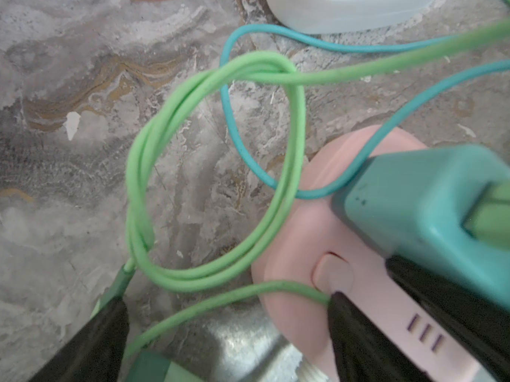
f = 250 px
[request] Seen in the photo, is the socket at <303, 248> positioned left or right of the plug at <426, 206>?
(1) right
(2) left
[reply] 2
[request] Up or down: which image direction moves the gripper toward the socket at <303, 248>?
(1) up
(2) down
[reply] 1
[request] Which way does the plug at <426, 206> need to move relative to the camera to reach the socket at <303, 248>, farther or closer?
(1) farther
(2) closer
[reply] 1
